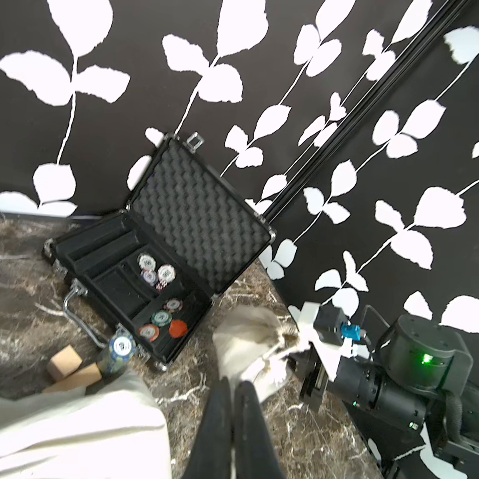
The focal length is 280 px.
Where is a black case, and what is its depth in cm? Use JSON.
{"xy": [185, 219], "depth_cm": 63.1}
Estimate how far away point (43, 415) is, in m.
0.262
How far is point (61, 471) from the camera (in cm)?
25.1
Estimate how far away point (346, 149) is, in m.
0.853
